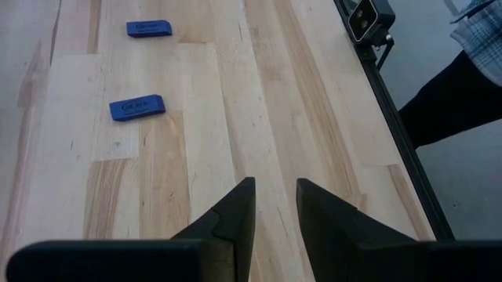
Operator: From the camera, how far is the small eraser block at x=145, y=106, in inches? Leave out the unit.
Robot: 9.8
